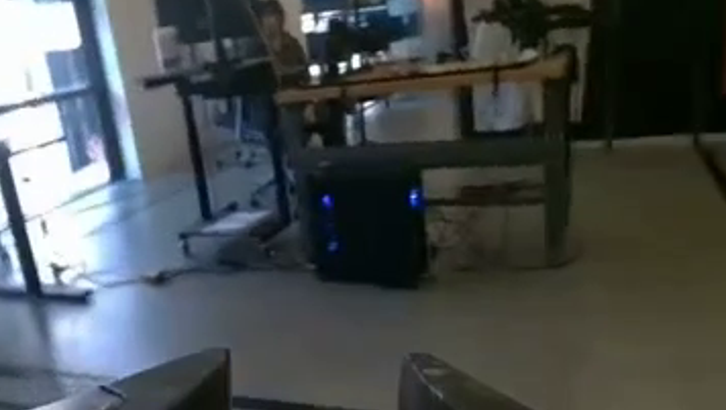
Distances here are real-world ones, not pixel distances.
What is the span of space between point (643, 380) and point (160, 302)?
1.97 meters

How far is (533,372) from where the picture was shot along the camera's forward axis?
2.12m

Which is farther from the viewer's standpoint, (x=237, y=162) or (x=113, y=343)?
(x=237, y=162)

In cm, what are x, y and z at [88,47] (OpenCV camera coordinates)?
(-205.9, -118.5, 484.3)

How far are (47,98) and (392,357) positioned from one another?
11.395ft

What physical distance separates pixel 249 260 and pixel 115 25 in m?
2.52

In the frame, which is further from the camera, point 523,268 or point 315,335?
point 523,268

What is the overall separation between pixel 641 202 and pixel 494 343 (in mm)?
1795

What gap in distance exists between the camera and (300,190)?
3005 millimetres

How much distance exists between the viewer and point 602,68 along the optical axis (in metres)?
4.46

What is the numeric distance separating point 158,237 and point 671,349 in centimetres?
275.5

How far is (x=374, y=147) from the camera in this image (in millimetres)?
3053

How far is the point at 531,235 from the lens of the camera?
331.8 centimetres

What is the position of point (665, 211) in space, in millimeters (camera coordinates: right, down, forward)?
(1494, 44, 3586)

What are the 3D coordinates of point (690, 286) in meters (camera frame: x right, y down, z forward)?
(1.205, 0.314, 2.657)

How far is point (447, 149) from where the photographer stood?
295.1 centimetres

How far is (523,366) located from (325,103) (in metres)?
1.66

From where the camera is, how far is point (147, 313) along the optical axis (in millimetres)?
2818

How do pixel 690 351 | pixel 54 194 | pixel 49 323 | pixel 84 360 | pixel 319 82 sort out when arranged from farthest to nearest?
pixel 54 194, pixel 319 82, pixel 49 323, pixel 84 360, pixel 690 351

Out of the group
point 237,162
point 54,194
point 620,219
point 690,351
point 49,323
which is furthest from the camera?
point 54,194

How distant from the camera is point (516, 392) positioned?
6.596 feet

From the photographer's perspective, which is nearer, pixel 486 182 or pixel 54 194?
pixel 486 182

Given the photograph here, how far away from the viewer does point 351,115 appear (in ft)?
11.73
